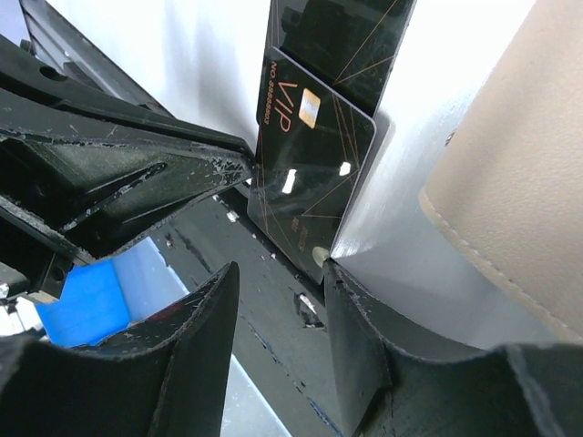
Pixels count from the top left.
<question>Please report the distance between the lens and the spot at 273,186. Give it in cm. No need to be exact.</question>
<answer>15 centimetres</answer>
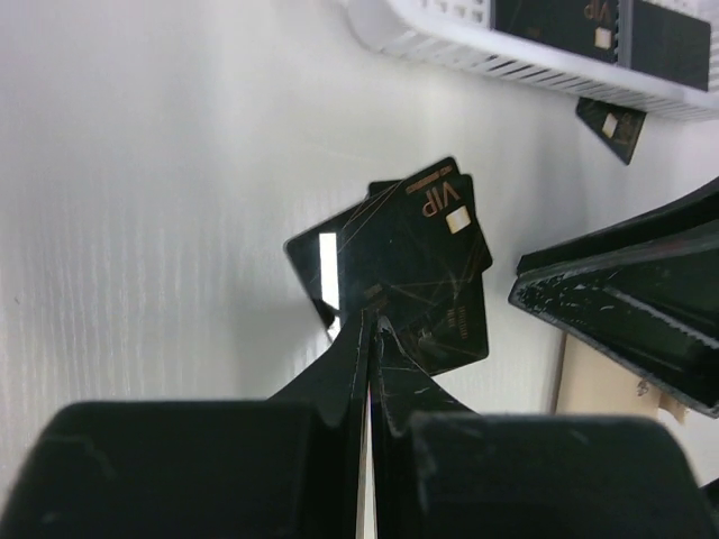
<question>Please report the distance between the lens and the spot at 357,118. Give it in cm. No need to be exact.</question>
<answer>17 centimetres</answer>
